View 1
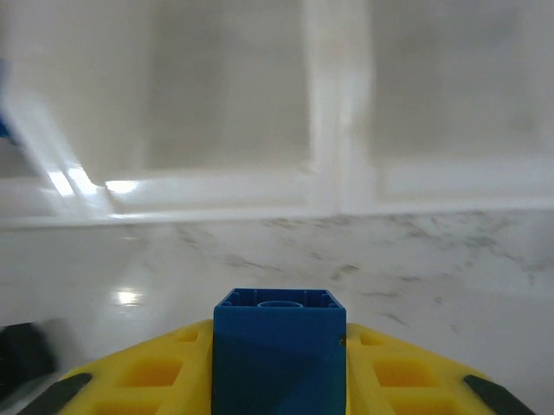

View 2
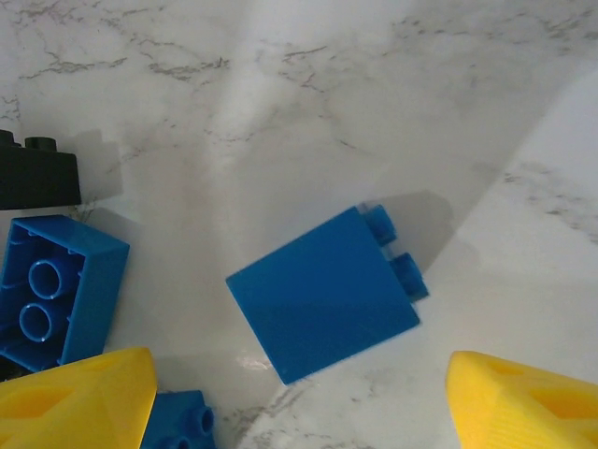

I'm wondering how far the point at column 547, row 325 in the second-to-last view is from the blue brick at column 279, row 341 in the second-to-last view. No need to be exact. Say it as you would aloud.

sixteen centimetres

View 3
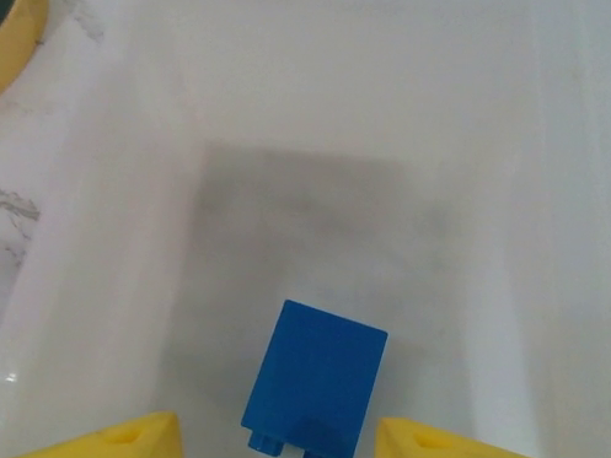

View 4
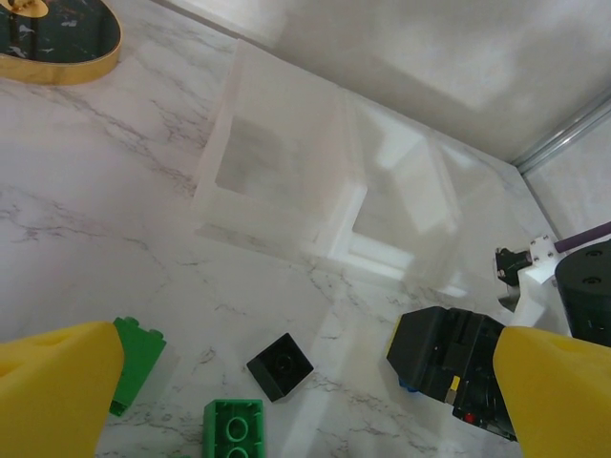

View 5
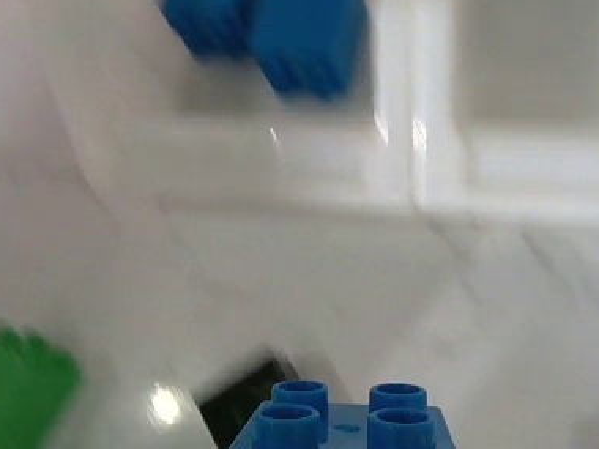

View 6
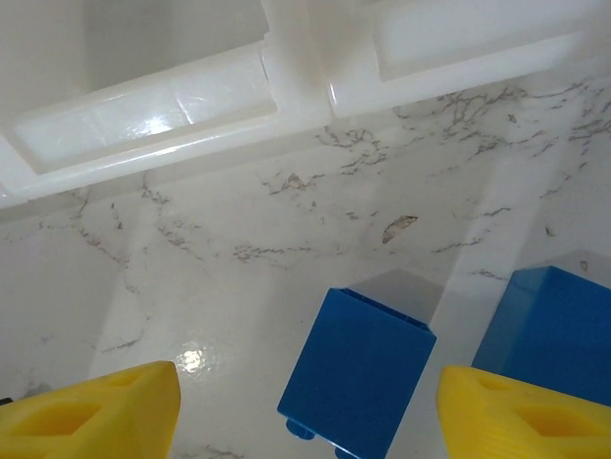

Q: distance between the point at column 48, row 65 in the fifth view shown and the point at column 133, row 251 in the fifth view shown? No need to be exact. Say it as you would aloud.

eleven centimetres

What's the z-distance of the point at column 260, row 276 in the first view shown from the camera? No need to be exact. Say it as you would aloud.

eighteen centimetres

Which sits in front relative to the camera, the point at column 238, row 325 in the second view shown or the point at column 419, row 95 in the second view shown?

the point at column 419, row 95 in the second view shown

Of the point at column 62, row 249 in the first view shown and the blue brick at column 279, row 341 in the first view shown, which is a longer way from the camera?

the point at column 62, row 249 in the first view shown

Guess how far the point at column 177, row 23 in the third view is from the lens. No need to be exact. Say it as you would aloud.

fourteen centimetres

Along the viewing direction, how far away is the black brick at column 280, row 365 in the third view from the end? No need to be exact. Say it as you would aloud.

twenty-five centimetres

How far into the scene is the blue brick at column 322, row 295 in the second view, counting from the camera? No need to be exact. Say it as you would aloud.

nine centimetres

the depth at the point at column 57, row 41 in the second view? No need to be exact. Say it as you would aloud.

thirteen centimetres

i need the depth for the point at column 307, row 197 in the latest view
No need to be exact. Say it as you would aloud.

fifteen centimetres

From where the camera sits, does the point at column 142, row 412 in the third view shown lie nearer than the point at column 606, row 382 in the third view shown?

no

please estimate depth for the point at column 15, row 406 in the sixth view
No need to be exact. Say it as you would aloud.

seven centimetres

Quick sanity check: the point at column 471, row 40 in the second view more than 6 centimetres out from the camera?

yes

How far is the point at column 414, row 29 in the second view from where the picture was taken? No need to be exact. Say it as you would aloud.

eleven centimetres

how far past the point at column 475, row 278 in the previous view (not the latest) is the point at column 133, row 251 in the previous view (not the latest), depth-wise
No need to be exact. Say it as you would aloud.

four centimetres

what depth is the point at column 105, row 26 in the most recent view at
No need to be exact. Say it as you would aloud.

eighteen centimetres

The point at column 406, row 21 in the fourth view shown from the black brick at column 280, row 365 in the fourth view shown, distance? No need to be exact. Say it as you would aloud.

fifty centimetres

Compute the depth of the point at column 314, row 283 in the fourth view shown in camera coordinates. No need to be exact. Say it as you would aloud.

thirty-four centimetres

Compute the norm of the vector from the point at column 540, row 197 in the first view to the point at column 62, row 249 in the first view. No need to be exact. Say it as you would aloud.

twenty-six centimetres

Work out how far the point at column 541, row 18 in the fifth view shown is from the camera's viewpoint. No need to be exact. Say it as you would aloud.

twenty-four centimetres

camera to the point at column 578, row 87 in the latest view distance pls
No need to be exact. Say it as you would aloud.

thirteen centimetres

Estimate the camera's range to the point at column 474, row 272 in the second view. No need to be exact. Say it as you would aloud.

eleven centimetres

